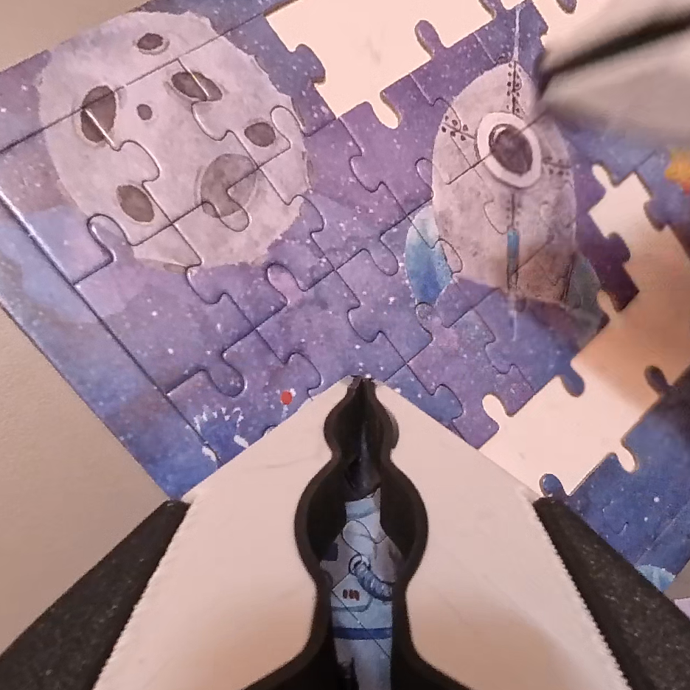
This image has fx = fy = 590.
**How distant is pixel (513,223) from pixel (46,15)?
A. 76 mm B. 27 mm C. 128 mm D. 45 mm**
C

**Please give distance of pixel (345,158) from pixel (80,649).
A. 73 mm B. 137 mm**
B

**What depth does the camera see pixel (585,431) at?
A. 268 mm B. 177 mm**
B

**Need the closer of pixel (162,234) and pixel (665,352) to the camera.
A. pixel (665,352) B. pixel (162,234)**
B

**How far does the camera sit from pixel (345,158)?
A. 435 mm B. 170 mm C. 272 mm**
B

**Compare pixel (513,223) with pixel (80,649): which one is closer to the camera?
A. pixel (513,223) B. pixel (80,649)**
B

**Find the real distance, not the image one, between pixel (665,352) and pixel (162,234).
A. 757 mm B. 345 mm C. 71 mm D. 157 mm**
D

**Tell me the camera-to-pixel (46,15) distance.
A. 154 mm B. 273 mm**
A

